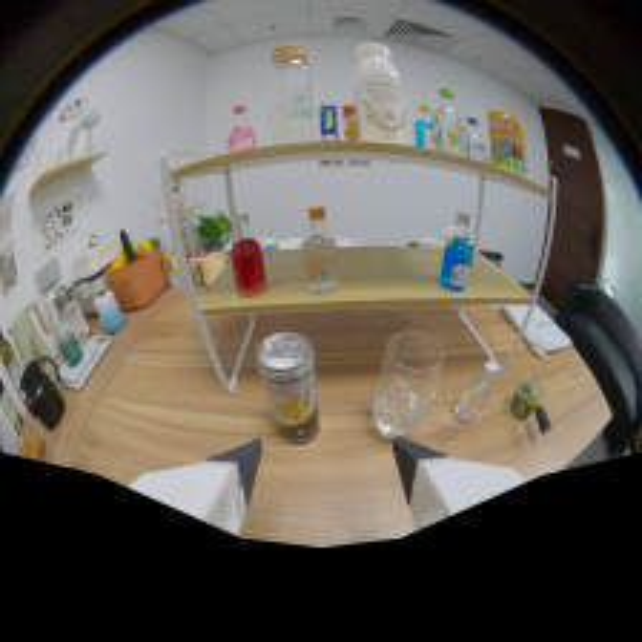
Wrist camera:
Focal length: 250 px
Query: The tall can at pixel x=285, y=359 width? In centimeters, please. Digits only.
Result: 4.9
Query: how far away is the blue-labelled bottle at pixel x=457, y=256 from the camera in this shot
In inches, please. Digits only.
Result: 10.4
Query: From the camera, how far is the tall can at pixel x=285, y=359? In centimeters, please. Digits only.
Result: 22.3
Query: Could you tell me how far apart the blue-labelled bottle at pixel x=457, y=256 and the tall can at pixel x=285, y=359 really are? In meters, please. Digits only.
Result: 0.230
